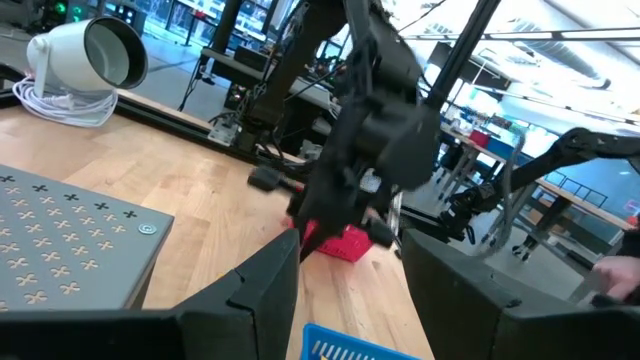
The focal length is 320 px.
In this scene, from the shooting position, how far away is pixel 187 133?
701mm

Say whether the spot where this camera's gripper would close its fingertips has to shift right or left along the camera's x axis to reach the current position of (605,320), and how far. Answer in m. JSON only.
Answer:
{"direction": "right", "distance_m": 0.024}

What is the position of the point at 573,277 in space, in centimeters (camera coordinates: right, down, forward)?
(286.3, 106.7, 365.0)

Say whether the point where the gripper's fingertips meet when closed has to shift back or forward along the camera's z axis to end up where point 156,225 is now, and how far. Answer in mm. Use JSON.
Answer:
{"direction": "forward", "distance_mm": 88}

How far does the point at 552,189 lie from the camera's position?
3450 millimetres

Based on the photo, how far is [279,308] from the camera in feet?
0.25

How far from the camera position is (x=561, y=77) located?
4051 mm

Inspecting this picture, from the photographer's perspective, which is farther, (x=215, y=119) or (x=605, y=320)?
(x=215, y=119)

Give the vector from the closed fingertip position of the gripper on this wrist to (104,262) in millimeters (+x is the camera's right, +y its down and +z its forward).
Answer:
(-117, 19, 48)

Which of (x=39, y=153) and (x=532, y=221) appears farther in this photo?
(x=532, y=221)

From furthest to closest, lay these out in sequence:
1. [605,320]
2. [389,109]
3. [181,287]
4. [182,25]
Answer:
[182,25] > [181,287] > [389,109] > [605,320]

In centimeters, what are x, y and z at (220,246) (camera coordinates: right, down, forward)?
(-13.6, 8.4, 43.2)

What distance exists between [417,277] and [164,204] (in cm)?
44.7

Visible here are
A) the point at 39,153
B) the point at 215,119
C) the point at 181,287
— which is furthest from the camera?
the point at 215,119

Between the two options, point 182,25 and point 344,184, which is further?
point 182,25

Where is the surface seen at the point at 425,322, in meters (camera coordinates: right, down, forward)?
(0.028, 0.038, 0.088)

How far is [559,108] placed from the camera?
4201 mm

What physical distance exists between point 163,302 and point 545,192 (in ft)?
13.60

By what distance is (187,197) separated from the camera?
50.3 cm

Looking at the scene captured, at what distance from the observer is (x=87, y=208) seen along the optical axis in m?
0.18

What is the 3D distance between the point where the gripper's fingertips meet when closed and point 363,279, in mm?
425

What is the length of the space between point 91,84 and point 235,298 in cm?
60.9

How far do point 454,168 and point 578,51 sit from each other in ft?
6.12

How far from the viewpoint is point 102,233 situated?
0.17 meters

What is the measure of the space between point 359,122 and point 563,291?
3926 mm

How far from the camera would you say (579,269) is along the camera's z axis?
10.737 ft

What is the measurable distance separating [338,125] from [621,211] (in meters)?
4.21
